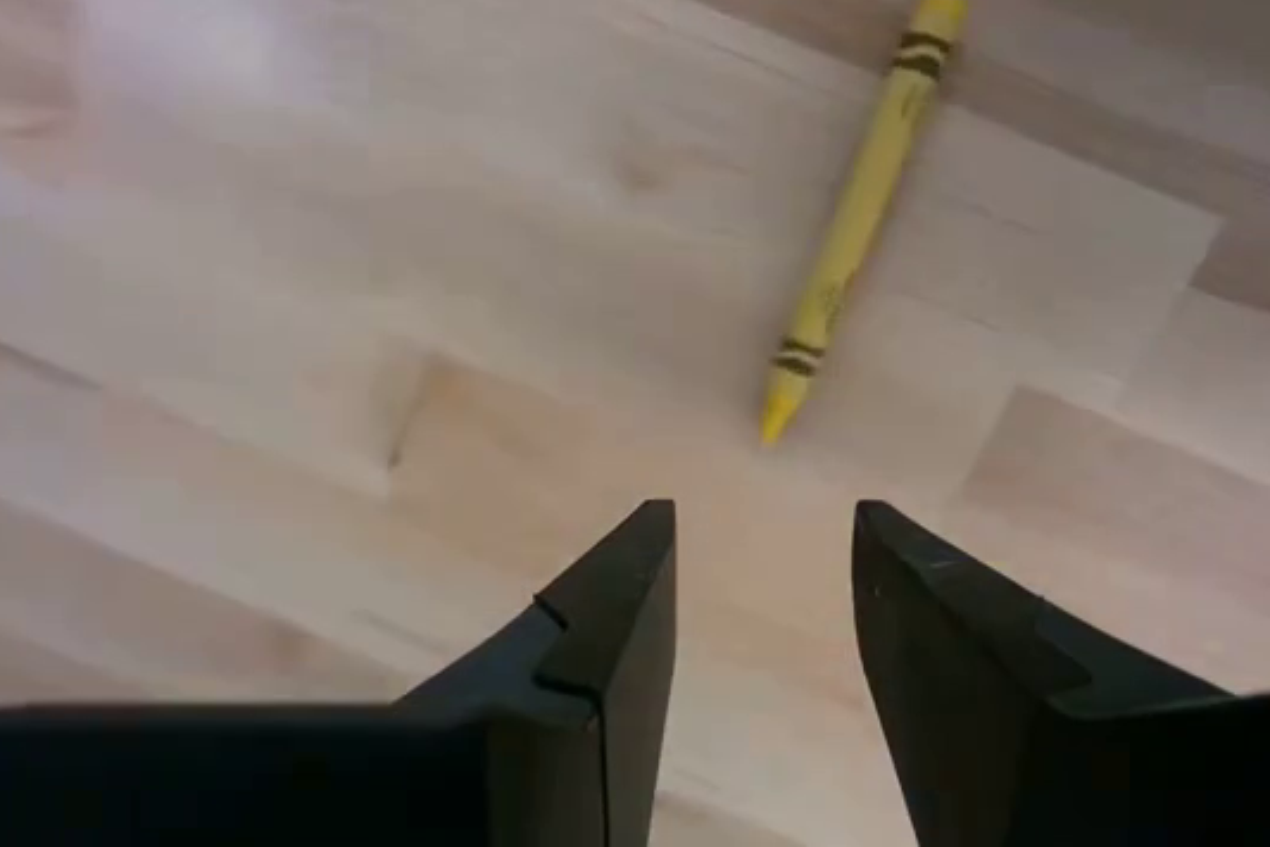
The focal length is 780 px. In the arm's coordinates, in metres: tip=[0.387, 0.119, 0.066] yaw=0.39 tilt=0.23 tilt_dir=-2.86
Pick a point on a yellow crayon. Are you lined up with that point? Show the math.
Yellow crayon: at (931, 36)
Spot straight below the gripper: (820, 402)
Gap right in the image ≈ 0.018 m
Gap up in the image ≈ 0.072 m
Image right, in the arm's axes = (cos(yaw), sin(yaw)) = (cos(0.39), sin(0.39)) = (0.925, 0.380)
Image up, in the arm's axes = (-sin(yaw), cos(yaw)) = (-0.380, 0.925)
Move = gap right · image right + gap up · image up = 0.018 · (0.925, 0.380) + 0.072 · (-0.380, 0.925) = (-0.011, 0.073) m
New position = tip + move = (0.387, 0.119) + (-0.011, 0.073) = (0.376, 0.192) m
Length of the move = √((-0.011)² + 0.073²) = 0.074 m
Lined up (within 0.02 m)? 0.074 ≥ 0.02, so no
